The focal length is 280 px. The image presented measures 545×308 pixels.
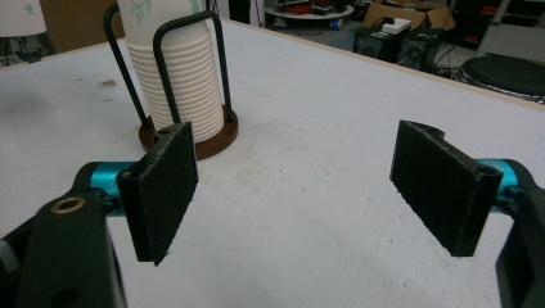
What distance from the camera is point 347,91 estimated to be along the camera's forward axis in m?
0.391

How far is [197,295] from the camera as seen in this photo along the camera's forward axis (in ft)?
0.582

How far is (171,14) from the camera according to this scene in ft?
0.688

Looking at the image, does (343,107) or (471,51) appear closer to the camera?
(343,107)

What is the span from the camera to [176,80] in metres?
0.237

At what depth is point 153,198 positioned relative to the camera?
7.4cm

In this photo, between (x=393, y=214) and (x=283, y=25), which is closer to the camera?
(x=393, y=214)

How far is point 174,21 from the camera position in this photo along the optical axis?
0.206 m

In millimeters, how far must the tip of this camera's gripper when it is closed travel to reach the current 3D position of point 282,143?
188

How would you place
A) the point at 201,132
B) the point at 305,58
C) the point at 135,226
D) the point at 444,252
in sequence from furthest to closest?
1. the point at 305,58
2. the point at 201,132
3. the point at 444,252
4. the point at 135,226

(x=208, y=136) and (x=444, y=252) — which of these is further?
(x=208, y=136)

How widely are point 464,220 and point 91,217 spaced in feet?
0.300

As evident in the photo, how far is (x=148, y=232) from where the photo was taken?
0.234 ft

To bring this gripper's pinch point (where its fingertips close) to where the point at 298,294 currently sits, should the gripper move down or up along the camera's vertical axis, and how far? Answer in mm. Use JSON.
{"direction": "down", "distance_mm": 84}

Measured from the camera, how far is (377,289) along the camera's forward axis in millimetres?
180

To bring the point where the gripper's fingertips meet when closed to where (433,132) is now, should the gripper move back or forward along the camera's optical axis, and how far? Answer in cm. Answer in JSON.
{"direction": "back", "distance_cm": 1.9}

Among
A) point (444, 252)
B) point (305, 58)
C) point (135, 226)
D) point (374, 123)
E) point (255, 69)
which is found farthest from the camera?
point (305, 58)

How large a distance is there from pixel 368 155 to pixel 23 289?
0.276 m

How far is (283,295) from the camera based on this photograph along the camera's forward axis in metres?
0.177

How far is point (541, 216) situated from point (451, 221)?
0.062 ft

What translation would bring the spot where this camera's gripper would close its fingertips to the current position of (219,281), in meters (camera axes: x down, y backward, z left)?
(0.078, -0.072, 0.044)

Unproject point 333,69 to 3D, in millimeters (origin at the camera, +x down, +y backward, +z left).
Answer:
(-134, -447, -98)

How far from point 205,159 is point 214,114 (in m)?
0.046

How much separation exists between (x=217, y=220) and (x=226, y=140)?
95mm

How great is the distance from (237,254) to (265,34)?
51.3cm

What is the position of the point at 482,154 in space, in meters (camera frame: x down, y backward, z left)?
(0.001, -0.284, -0.216)

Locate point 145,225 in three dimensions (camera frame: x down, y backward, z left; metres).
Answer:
(0.018, -0.070, 0.032)
